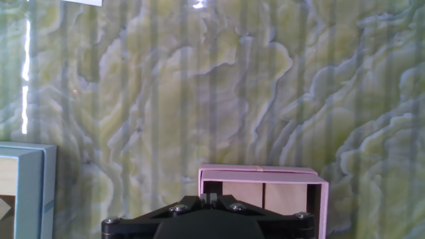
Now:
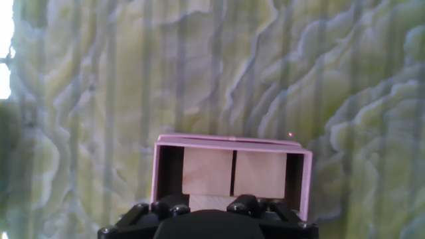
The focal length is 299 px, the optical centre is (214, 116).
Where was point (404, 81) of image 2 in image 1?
[401, 114]
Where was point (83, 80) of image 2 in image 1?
[132, 123]
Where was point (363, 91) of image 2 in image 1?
[366, 124]
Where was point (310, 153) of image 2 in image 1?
[326, 183]
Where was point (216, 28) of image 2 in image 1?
[241, 76]
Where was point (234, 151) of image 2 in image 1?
[263, 183]
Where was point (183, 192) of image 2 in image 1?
hidden
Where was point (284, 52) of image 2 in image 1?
[299, 94]
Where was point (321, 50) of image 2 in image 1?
[329, 90]
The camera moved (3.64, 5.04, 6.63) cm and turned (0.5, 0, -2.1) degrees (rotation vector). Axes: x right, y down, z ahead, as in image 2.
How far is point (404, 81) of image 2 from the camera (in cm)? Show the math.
In image 1: (401, 114)
Lens distortion: small
Without the rotation = (401, 114) rotated by (-0.5, 0, 2.1) degrees = (401, 123)
Shift in y = 123 - 81 = 42 px
Pixels from centre = 123 - 116 = 7 px
Depth = (focal length × move down - pixels from centre × move ahead) / shift = (299 × 5.04 - 7 × 6.63) / 42 = (1506.96 - 46.41) / 42 = 1460.55 / 42 = 34.8 cm
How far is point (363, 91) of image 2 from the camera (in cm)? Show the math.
In image 1: (366, 124)
Lens distortion: small
Without the rotation = (366, 124) rotated by (-0.5, 0, 2.1) degrees = (366, 132)
Shift in y = 132 - 91 = 41 px
Pixels from centre = 132 - 116 = 16 px
Depth = (focal length × move down - pixels from centre × move ahead) / shift = (299 × 5.04 - 16 × 6.63) / 41 = (1506.96 - 106.08) / 41 = 1400.88 / 41 = 34.2 cm
